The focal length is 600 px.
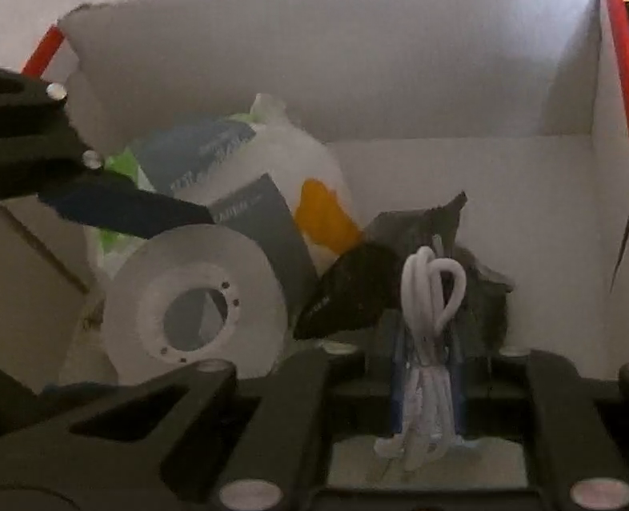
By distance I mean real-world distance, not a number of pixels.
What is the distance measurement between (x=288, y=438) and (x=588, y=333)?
19.4 centimetres

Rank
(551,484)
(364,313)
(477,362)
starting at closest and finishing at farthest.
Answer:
(551,484) < (477,362) < (364,313)

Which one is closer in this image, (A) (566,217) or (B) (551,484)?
(B) (551,484)

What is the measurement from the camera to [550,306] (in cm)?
23.9

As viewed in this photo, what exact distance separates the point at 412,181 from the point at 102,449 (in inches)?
9.30

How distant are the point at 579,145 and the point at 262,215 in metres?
0.161

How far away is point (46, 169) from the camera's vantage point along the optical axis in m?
0.165

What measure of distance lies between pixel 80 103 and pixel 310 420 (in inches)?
10.31

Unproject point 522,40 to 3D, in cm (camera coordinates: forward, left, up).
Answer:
(23.6, -8.8, 9.3)

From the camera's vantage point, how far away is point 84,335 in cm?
28.9

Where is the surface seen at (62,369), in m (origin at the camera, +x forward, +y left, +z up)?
(0.281, 0.128, -0.058)

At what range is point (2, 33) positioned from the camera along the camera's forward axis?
0.514 meters

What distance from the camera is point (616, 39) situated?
180mm

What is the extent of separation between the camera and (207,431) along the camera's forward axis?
0.081 m

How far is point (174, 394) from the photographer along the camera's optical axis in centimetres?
8.7

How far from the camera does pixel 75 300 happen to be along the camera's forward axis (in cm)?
28.9

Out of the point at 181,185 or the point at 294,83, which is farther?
the point at 294,83
